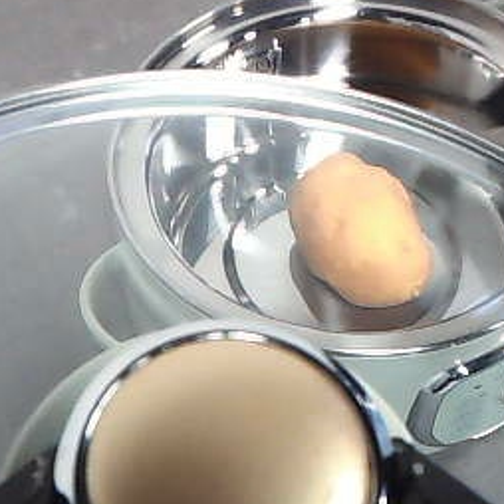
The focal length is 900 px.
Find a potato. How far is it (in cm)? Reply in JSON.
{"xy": [352, 213], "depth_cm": 45.2}
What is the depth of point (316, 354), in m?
0.12
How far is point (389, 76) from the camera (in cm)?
52.2
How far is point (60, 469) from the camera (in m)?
0.12
